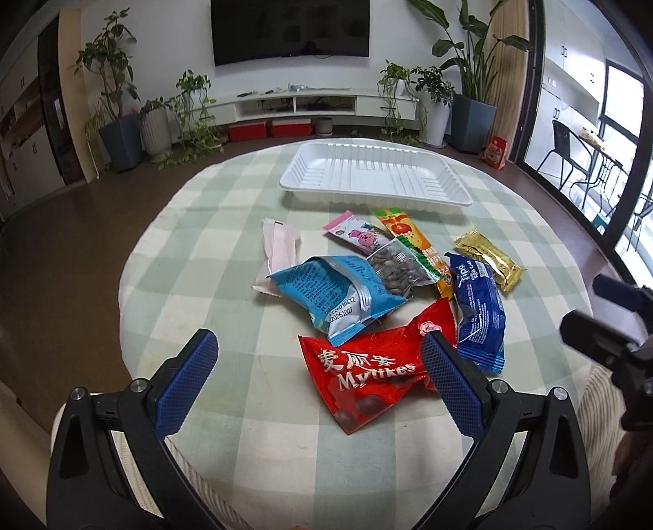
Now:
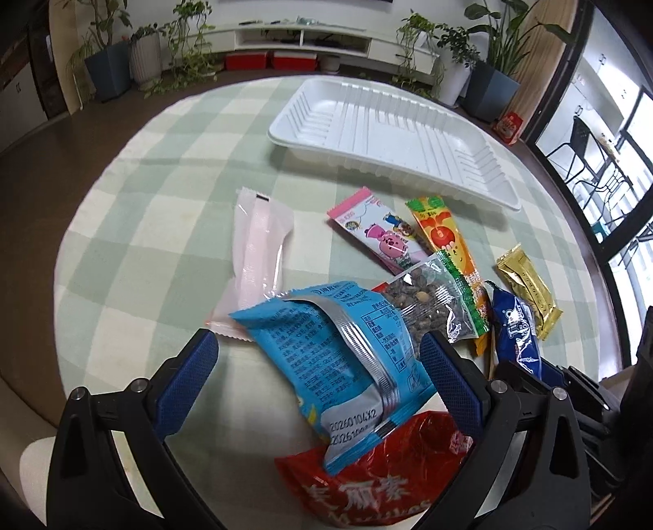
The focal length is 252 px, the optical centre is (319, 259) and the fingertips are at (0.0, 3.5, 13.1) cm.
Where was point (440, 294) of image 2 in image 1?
[400, 257]
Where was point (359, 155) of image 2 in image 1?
[343, 190]
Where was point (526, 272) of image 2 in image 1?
[482, 246]
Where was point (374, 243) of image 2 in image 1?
[354, 240]
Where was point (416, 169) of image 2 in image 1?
[385, 193]
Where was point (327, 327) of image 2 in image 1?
[324, 268]
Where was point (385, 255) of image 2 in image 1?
[363, 245]
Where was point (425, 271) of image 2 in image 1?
[389, 249]
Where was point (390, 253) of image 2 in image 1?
[366, 244]
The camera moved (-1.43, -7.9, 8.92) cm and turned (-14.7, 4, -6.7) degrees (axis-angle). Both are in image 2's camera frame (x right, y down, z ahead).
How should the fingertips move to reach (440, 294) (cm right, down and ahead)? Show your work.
In image 1: (400, 257)
Lens distortion: small
Without the rotation = (400, 257) rotated by (14.7, -4, 6.7) degrees = (387, 200)
Shift in y = 200 − 294 = -94 px
Pixels from centre = 200 − 259 = -59 px
Depth = (focal length × move down − pixels from centre × move ahead) ÷ shift = (252 × (-7.9) − (-59) × 8.92) ÷ (-94) = (-1990.8 − (-526.28)) ÷ (-94) = -1464.52 ÷ (-94) = 15.6 cm
Right of the camera ≈ 8.3 cm
Down from the camera ≈ 2.4 cm
From the fingertips = (right, down, depth) − fingertips = (8.3, 2.4, 15.6) − (0.0, 3.5, 13.1) = (8.3, -1.1, 2.5) cm
Is that point where the fingertips would close? no
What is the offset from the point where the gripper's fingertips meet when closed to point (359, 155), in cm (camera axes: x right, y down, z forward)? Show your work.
In image 1: (343, 190)
Lens distortion: too large to triangulate
Estimated depth ≈ 21.3 cm
Right of the camera ≈ 3.6 cm
Down from the camera ≈ -9.4 cm
From the fingertips = (right, down, depth) − fingertips = (3.6, -9.4, 21.3) − (0.0, 3.5, 13.1) = (3.6, -12.9, 8.2) cm
Is that point where the fingertips would close? no
